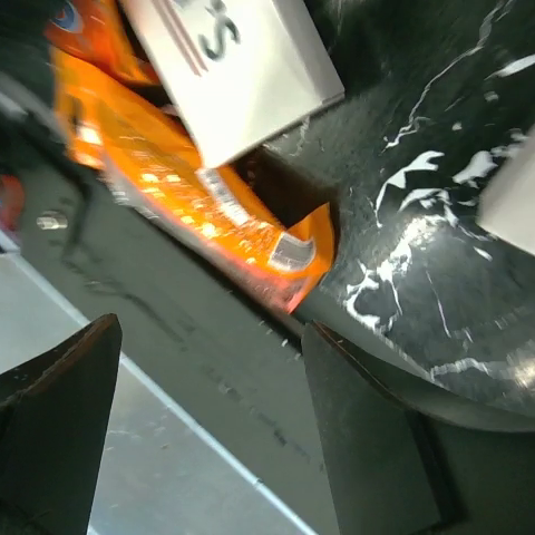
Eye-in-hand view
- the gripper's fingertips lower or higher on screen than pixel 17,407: higher
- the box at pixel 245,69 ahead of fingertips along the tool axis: 0.081 metres
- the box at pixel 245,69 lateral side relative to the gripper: right
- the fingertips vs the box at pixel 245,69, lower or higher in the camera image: lower
